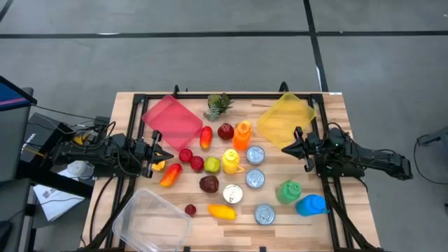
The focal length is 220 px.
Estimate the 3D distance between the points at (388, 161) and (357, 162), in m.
0.10
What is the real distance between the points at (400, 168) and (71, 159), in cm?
129.3
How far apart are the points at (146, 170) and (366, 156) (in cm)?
81.7
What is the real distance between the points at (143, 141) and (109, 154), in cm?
15.8
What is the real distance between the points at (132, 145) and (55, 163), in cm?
34.6
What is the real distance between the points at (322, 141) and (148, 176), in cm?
66.8
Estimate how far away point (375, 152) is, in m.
0.84
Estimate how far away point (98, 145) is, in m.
0.86
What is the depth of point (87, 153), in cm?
85.3
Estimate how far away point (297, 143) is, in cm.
86.4
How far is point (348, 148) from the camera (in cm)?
84.4
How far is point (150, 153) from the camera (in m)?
0.84
